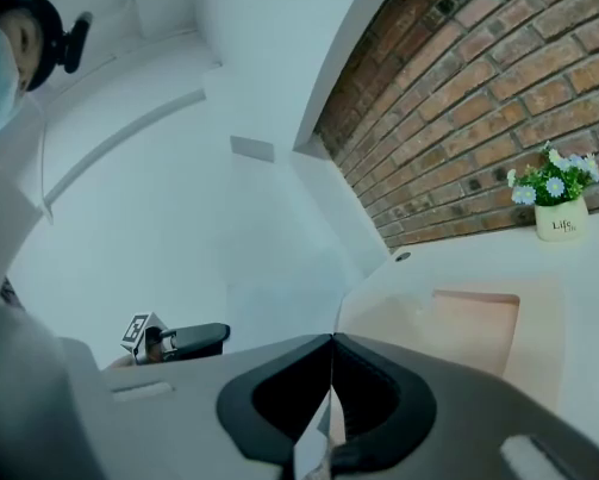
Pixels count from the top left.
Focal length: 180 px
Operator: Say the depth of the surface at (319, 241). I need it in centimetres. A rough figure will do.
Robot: 82 cm
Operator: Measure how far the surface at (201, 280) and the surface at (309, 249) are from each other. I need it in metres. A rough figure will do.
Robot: 0.50 m
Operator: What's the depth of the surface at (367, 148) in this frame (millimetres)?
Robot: 609 mm
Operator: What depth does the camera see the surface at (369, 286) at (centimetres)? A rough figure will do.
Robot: 60 cm
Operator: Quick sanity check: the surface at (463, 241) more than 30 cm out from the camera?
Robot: Yes
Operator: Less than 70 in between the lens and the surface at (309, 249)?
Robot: Yes
